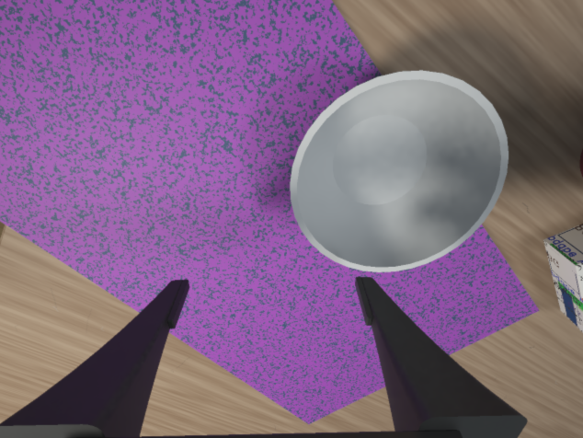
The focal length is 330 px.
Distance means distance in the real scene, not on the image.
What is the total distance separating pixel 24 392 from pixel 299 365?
0.225 m

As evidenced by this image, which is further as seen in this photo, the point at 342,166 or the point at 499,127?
the point at 342,166

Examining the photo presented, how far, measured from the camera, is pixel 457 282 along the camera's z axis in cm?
21.7

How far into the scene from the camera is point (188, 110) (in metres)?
0.161

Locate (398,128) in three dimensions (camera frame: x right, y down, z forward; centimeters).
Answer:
(5.3, -4.4, 16.2)

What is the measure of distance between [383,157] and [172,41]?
113 mm

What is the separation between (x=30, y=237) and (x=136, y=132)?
0.320 feet

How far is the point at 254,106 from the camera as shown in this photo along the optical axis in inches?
6.30

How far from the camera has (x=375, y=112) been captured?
15.7cm

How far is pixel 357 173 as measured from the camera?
0.570 feet

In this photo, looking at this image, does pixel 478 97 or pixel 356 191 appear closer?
pixel 478 97

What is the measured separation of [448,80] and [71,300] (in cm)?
25.1

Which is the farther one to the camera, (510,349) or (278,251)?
(510,349)

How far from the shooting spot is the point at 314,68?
0.152 meters

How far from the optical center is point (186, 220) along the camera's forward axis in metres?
0.190

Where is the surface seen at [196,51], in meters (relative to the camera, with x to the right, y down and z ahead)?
(-0.043, -0.075, 0.148)

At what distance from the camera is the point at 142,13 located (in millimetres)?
141
